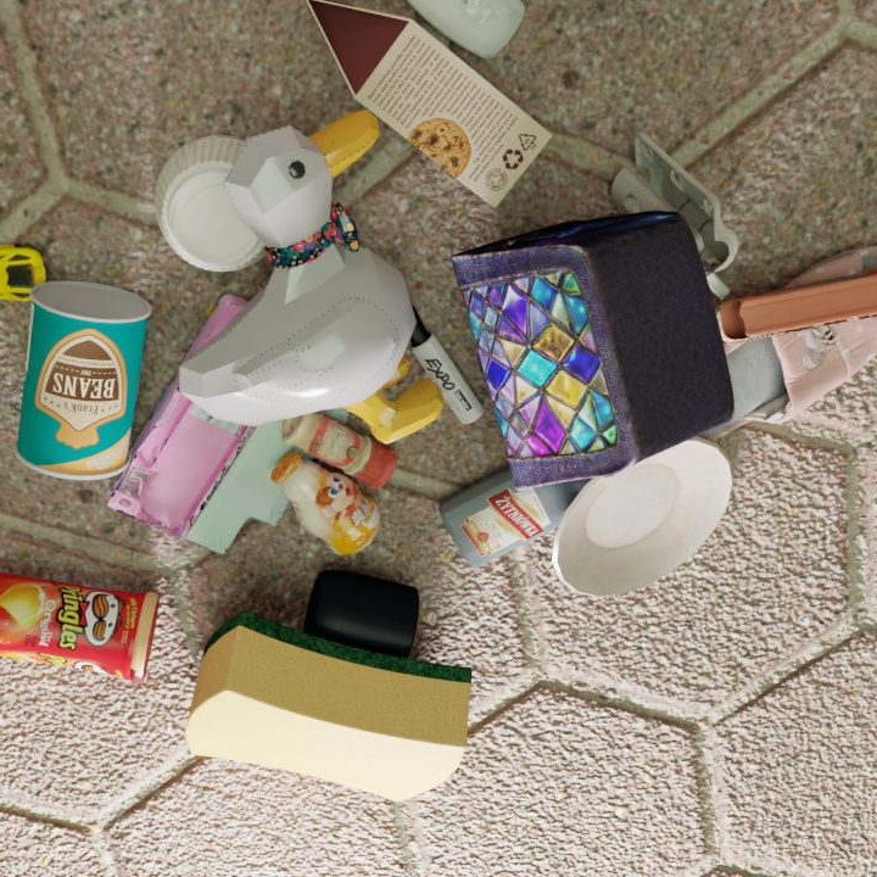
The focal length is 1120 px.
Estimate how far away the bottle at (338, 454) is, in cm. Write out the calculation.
Edges: (283, 421), (391, 477)
Actual span across the view ≈ 11.0 cm
Apparent span = √((391 - 283)² + (477 - 421)²) = 122 px
Depth = focal length · actual span / apparent span = 1120 · 11.0 / 122 = 101.0 cm
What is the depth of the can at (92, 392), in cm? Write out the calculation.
Edges: (93, 283), (68, 479)
Actual span across the view ≈ 17.0 cm
Apparent span = √((93 - 68)² + (479 - 283)²) = 198 px
Depth = focal length · actual span / apparent span = 1120 · 17.0 / 198 = 96.2 cm
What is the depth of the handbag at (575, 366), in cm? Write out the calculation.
Edges: (559, 223), (629, 466)
Actual span across the view ≈ 20.6 cm
Apparent span = √((629 - 559)² + (466 - 223)²) = 253 px
Depth = focal length · actual span / apparent span = 1120 · 20.6 / 253 = 91.2 cm
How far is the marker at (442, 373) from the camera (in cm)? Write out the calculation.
Edges: (413, 310), (482, 415)
Actual span across the view ≈ 11.2 cm
Apparent span = √((482 - 413)² + (415 - 310)²) = 126 px
Depth = focal length · actual span / apparent span = 1120 · 11.2 / 126 = 99.6 cm
